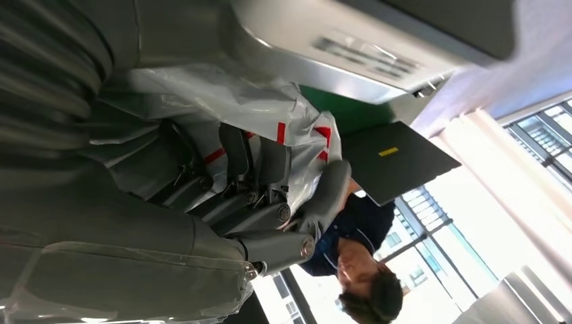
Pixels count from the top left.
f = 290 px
camera-to-point <342, 232> distance: 4.2 ft
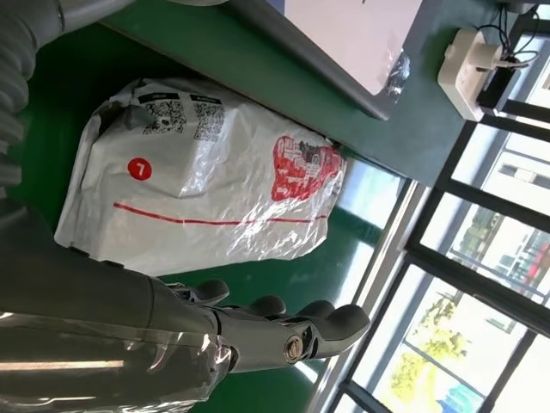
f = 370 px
camera-to-point <361, 78> distance: 1.3 ft
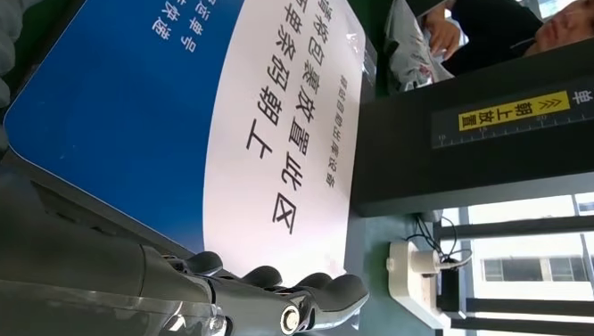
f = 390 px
camera-to-scale sheet @ <244, 110> distance: 1.1 ft
